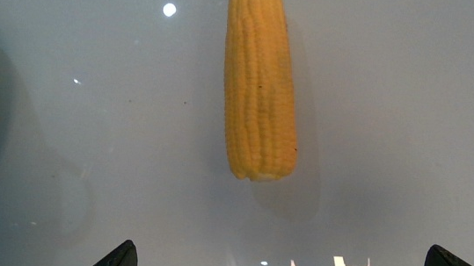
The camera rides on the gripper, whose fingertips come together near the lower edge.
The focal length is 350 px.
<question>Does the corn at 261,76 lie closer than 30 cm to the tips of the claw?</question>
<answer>Yes</answer>
